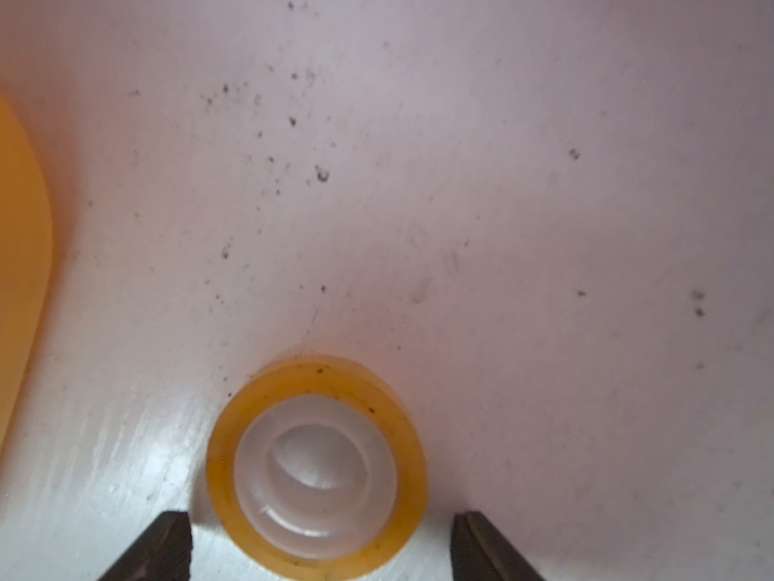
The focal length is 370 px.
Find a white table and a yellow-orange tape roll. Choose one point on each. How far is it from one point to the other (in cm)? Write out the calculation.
White table: at (561, 222), depth ≈ 8.2 cm
Yellow-orange tape roll: at (314, 374), depth ≈ 8.7 cm
Offset across the image ≈ 6.3 cm
Depth offset = 8.7 - 8.2 = 0.5 cm
Total distance = sqrt(offset across the image^2 + depth offset^2) = sqrt(6.3^2 + 0.5^2) = 6.3 cm
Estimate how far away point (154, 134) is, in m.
0.084
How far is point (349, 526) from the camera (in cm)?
9.8
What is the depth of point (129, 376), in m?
0.095
